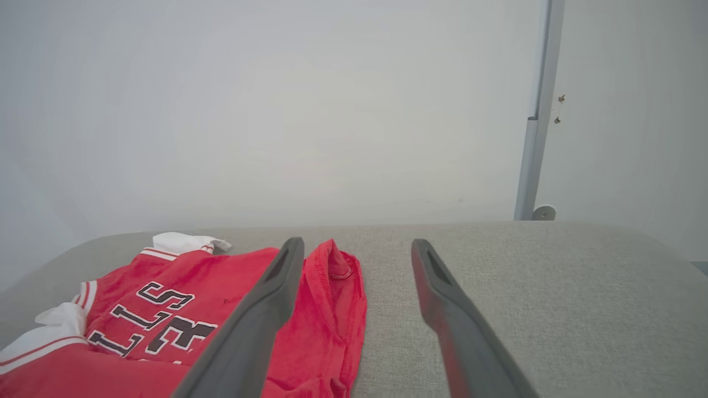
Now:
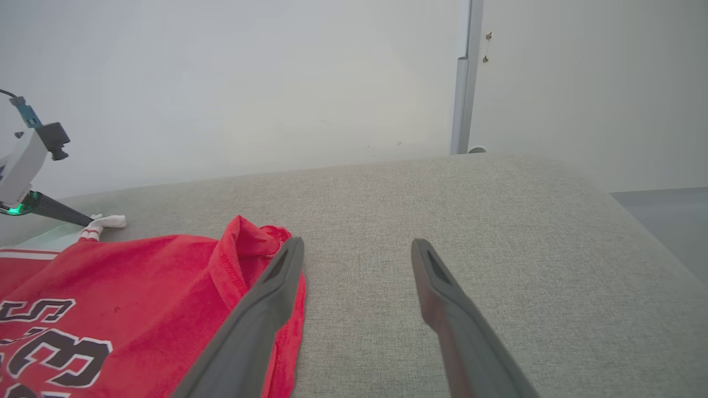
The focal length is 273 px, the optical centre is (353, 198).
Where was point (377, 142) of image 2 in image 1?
[436, 197]
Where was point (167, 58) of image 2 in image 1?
[246, 112]
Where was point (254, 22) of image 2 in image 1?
[327, 84]
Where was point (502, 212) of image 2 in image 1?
[593, 305]
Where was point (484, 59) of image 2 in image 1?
[556, 120]
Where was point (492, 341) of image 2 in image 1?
on the gripper
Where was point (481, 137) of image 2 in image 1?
[549, 197]
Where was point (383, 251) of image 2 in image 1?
hidden
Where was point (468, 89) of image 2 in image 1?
[537, 149]
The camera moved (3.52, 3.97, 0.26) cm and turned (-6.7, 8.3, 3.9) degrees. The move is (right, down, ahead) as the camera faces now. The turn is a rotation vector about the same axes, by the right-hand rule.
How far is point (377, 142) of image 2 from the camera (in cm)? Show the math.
Same point in image 1: (436, 197)
Lens distortion: small
With the camera's turn undone = (436, 197) rotated by (6.7, -8.3, -3.9) degrees = (394, 161)
Shift in y = 161 - 142 = 19 px
Pixels from centre = 161 - 198 = -37 px
Depth = (focal length · move down - pixels from centre · move ahead) / shift = (273 · 3.97 - (-37) · 0.26) / 19 = (1083.81 - (-9.62)) / 19 = 1093.43 / 19 = 57.5 cm
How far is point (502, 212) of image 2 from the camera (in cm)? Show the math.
Same point in image 1: (593, 305)
Lens distortion: too large to triangulate
Depth by eye ≈ 28.3 cm
